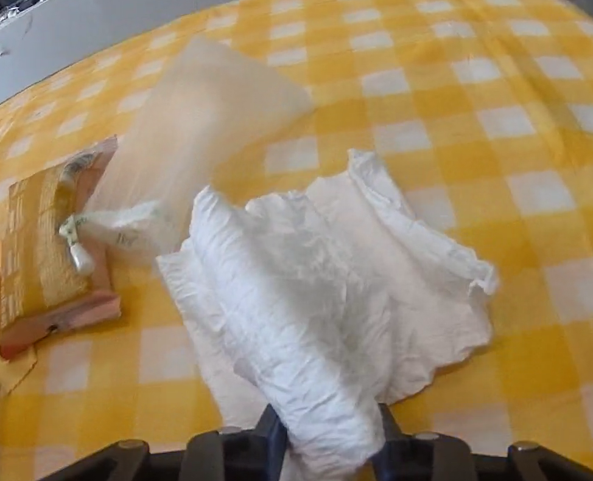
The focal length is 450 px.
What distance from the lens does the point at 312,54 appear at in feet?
0.970

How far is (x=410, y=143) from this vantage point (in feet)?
0.734

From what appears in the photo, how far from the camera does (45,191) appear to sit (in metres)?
0.210

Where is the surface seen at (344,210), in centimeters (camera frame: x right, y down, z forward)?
(1.7, -1.1, 16.8)

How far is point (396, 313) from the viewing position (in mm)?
141

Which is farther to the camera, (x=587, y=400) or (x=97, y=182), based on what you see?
(x=97, y=182)

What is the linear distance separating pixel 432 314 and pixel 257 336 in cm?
6.0

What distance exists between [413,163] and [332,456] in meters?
0.153

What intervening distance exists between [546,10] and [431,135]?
190 mm

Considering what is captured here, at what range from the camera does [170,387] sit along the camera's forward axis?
6.87 inches

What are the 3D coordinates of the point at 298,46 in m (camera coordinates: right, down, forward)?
(0.000, -0.140, 0.307)

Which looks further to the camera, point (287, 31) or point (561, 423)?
point (287, 31)

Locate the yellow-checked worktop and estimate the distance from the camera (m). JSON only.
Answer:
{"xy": [550, 98], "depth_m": 0.223}

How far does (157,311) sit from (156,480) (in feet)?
0.410

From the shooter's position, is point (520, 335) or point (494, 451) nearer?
point (494, 451)

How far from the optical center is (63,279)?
0.189 m

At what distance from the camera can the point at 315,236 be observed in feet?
0.492

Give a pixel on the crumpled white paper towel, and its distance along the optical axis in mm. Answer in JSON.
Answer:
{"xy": [331, 287], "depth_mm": 139}

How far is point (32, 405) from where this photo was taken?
0.185 m
